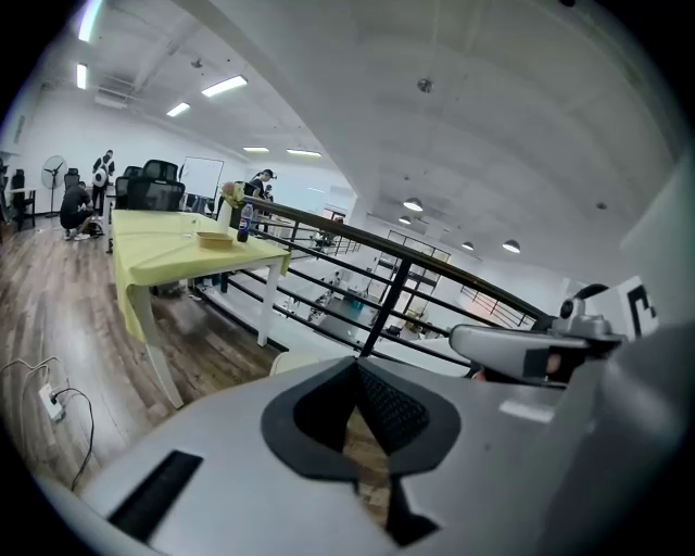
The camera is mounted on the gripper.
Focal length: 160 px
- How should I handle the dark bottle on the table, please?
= Please grip it gently around its body and keep it upright so that it doesn't tip over.
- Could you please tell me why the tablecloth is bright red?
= It's actually yellow-green, not red.
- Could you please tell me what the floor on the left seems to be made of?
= It appears to be made of wood or wood-look planks.
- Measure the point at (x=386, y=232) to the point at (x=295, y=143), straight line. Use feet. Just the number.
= 16.1
